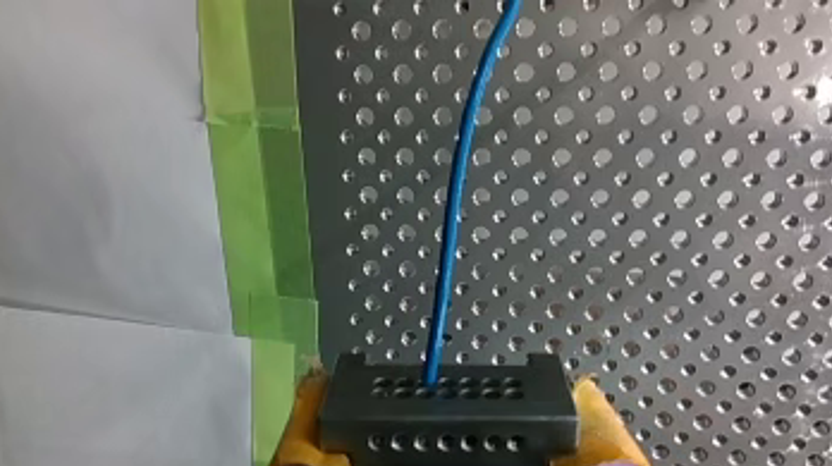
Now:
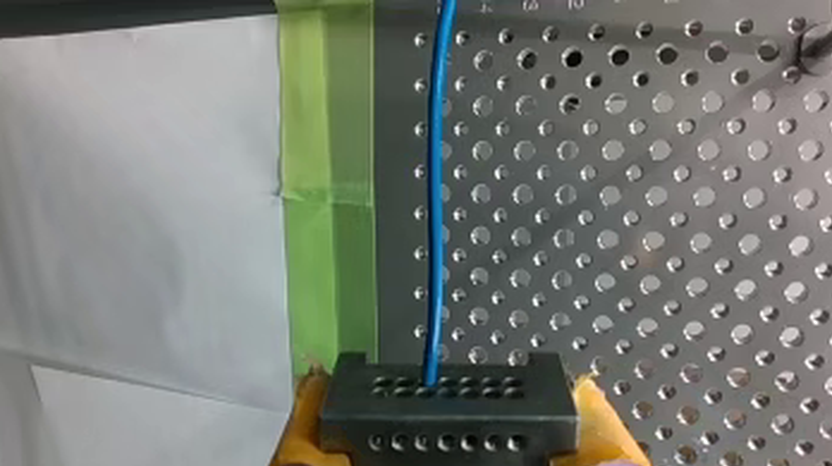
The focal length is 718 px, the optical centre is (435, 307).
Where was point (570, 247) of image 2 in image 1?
[487, 165]
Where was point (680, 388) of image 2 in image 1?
[587, 289]
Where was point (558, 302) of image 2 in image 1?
[478, 217]
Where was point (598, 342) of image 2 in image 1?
[515, 252]
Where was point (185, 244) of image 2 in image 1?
[109, 174]
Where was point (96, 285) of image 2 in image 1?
[18, 218]
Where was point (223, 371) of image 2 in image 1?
[159, 297]
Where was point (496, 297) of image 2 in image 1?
[421, 213]
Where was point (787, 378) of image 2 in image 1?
[678, 276]
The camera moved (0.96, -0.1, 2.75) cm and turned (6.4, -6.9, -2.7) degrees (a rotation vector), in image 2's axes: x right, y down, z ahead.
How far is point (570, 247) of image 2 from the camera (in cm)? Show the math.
In image 1: (487, 165)
Lens distortion: small
With the camera's turn undone = (487, 165) rotated by (-6.4, 6.9, 2.7) degrees = (578, 250)
Shift in x = 578 - 570 = 8 px, too small to triangulate
Depth by eye: about 33.7 cm
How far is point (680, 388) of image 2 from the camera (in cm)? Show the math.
In image 1: (587, 289)
Lens distortion: small
With the camera's turn undone = (587, 289) rotated by (-6.4, 6.9, 2.7) degrees = (680, 380)
Shift in y = 380 - 388 = -8 px, too small to triangulate
Depth by eye: about 33.5 cm
